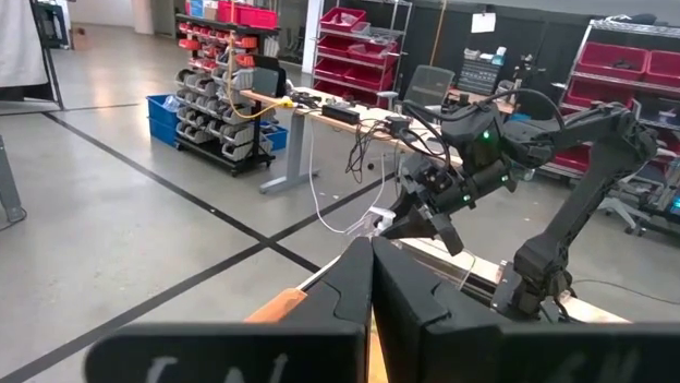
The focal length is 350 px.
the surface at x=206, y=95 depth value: 3.01 meters
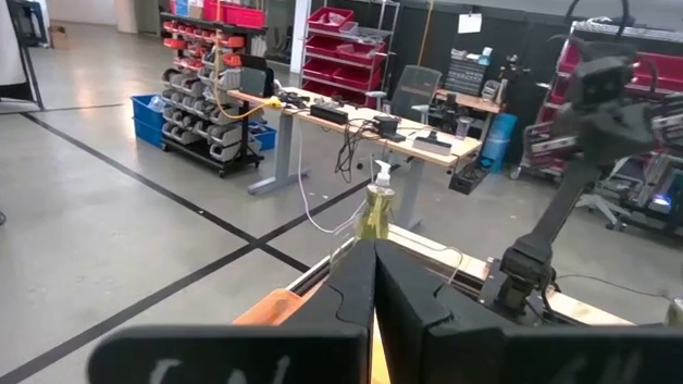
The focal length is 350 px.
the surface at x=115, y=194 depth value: 2.59 meters
